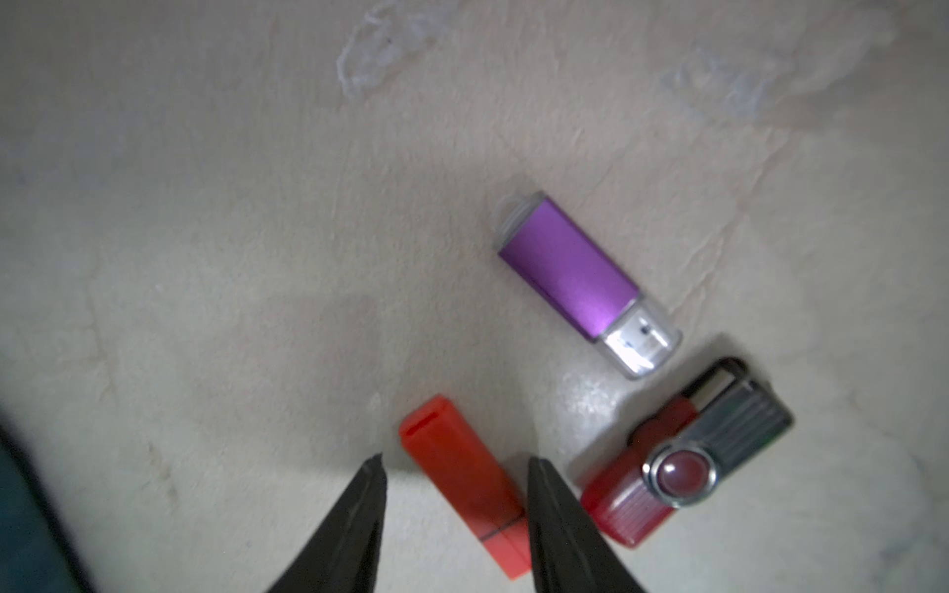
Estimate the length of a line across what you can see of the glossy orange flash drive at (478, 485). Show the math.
Physical size: about 1.7 cm
Endpoints: (451, 506), (502, 467)
Size in the image = sqrt((502 - 451)^2 + (506 - 467)^2) = 64 px
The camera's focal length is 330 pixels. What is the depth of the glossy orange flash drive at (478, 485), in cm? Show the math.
Distance from the camera = focal length * physical size / size in the image = 330 * 1.7 / 64 = 8.8 cm
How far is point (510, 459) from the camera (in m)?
0.09
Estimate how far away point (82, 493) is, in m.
0.11
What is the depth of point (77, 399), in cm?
10.3
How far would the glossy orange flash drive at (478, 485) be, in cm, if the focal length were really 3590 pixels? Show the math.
Distance from the camera = focal length * physical size / size in the image = 3590 * 1.7 / 64 = 95.4 cm
